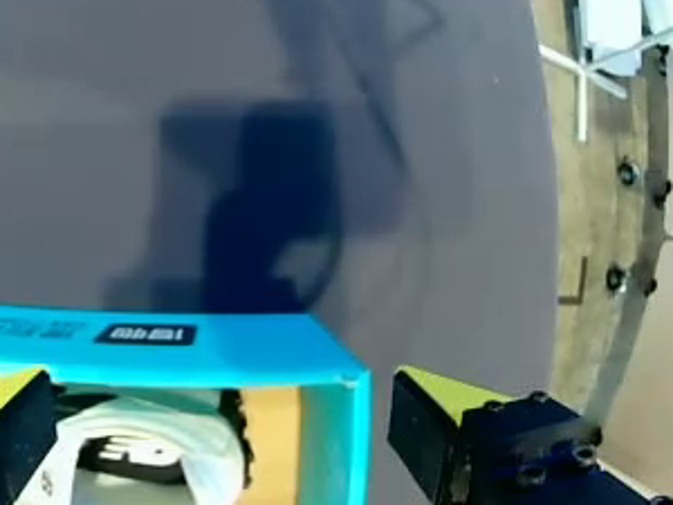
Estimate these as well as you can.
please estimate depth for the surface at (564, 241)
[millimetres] 1319 millimetres from the camera.
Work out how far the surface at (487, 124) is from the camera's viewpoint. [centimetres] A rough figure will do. The depth is 38 centimetres.
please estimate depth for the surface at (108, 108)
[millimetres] The depth is 309 millimetres.
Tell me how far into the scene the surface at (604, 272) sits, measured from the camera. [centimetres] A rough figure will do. Looks like 137 centimetres.
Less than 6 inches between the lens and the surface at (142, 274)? No.
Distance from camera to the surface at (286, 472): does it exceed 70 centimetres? No.
